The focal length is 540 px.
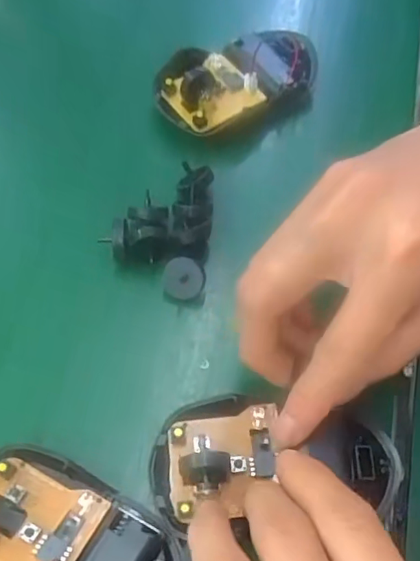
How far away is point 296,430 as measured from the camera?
0.663ft

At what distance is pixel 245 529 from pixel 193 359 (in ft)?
0.313

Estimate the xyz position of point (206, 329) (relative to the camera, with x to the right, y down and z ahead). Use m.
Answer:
(-0.001, 0.024, 0.251)

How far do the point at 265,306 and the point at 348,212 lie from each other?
0.042m

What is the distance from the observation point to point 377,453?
210mm

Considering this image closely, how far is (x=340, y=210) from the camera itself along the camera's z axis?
0.185m

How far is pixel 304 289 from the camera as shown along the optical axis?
0.193 meters

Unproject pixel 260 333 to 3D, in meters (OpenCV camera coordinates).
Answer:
(0.019, 0.020, 0.197)

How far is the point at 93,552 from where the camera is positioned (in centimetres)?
18.6

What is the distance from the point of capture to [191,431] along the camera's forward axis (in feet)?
0.701

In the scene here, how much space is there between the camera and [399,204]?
17.9 centimetres

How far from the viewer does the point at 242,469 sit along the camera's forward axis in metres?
0.205

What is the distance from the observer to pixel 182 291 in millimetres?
257

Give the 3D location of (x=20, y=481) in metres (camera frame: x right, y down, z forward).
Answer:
(-0.075, 0.080, 0.203)
